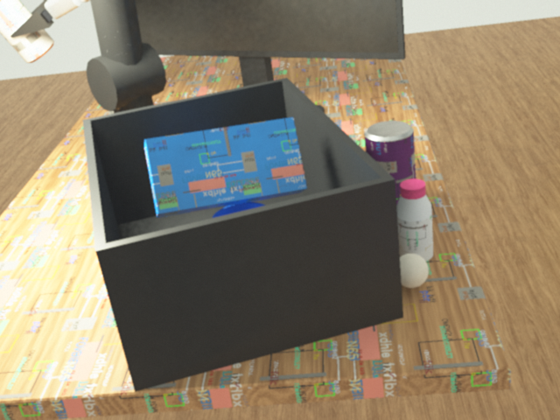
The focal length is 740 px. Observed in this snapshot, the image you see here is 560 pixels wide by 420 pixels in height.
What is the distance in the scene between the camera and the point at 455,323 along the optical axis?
0.796 m

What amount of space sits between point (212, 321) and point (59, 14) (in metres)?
0.769

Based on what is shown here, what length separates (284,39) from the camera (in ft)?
4.298

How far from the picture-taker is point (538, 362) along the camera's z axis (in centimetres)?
202.8

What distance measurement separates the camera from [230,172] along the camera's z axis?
2.876ft

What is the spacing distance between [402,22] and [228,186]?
0.500m

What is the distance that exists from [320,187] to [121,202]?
30.4 cm

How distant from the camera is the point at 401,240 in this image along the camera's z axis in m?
0.909

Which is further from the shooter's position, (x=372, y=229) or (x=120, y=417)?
(x=120, y=417)

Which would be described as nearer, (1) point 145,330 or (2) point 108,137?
(1) point 145,330

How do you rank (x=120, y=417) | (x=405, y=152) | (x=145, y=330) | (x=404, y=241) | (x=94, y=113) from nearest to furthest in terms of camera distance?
(x=145, y=330) < (x=404, y=241) < (x=405, y=152) < (x=94, y=113) < (x=120, y=417)

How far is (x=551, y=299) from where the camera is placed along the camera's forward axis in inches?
89.43

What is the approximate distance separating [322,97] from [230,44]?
0.789ft

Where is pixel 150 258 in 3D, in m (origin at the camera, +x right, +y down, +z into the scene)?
(-0.124, 0.046, 0.703)

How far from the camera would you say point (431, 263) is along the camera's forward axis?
0.905 m

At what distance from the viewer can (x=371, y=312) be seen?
2.629ft

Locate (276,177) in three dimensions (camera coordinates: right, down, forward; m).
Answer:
(-0.005, -0.039, 0.886)
